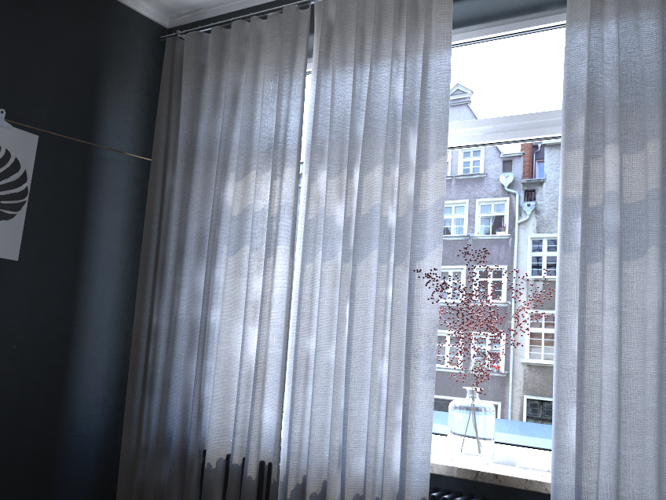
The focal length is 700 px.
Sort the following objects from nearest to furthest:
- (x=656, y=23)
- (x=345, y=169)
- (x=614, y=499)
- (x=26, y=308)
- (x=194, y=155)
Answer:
(x=614, y=499) → (x=656, y=23) → (x=345, y=169) → (x=26, y=308) → (x=194, y=155)

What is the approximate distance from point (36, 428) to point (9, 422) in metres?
0.15

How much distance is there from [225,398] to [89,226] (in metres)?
1.13

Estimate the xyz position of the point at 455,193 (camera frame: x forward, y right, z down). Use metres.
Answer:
(3.06, 0.54, -0.25)

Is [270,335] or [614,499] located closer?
[614,499]

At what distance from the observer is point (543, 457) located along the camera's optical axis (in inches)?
105

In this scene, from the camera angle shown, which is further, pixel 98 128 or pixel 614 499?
pixel 98 128

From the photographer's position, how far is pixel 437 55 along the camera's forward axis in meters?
2.75

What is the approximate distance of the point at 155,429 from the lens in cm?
326

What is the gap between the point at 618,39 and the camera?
7.75 ft

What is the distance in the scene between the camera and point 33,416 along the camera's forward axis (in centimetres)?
317

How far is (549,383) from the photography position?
8.94 ft

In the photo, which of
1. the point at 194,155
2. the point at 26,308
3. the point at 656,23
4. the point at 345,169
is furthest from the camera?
the point at 194,155

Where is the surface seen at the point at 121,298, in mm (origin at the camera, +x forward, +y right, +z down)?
(3615, -1105, 252)

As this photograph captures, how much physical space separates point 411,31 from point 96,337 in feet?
6.92

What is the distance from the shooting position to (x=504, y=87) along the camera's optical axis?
9.87ft

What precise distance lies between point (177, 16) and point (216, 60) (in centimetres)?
64

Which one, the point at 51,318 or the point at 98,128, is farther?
the point at 98,128

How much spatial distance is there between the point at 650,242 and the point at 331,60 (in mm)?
1526

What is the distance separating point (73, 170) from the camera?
133 inches

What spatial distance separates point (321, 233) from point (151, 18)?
1756 mm

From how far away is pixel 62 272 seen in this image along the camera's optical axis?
3316 millimetres

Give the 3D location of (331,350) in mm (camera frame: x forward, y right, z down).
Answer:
(2819, -5, 405)
